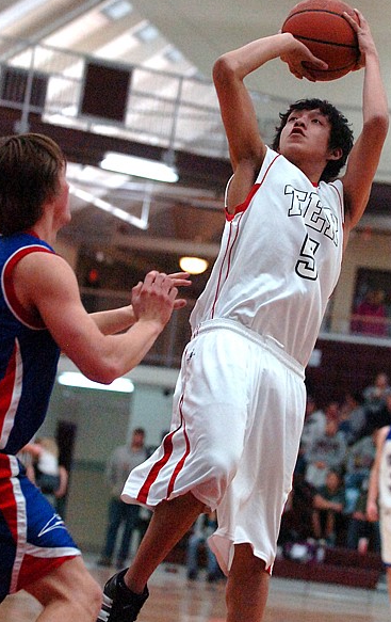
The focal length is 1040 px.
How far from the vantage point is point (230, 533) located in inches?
134

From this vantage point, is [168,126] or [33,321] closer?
[33,321]

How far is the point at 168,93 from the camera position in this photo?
22.4 metres

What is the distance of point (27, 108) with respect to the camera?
15576 millimetres

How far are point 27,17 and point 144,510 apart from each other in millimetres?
10472

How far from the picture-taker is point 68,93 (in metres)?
19.1

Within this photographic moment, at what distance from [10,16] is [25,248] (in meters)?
18.5

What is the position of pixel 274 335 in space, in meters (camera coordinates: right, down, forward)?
(0.27, 0.08, 3.51)

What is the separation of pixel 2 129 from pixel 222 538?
1313 cm

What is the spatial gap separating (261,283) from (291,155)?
1.87 ft

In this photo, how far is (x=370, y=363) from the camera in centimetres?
1890

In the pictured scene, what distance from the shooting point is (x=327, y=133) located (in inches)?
151

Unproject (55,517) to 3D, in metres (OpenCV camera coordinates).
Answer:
(-0.35, 0.52, 2.62)

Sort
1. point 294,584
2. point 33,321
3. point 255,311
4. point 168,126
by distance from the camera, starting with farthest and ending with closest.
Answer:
point 168,126, point 294,584, point 255,311, point 33,321

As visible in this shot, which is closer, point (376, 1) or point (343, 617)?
point (343, 617)

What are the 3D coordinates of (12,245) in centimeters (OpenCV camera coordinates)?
(-47, -17, 266)

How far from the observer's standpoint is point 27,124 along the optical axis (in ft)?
51.6

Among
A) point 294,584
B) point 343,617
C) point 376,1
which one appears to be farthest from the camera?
point 376,1

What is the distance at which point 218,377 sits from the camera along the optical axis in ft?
11.0

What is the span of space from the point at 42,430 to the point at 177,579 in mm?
4799

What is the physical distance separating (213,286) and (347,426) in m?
12.8

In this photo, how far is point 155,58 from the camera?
23.1 m

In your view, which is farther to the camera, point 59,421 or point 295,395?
point 59,421
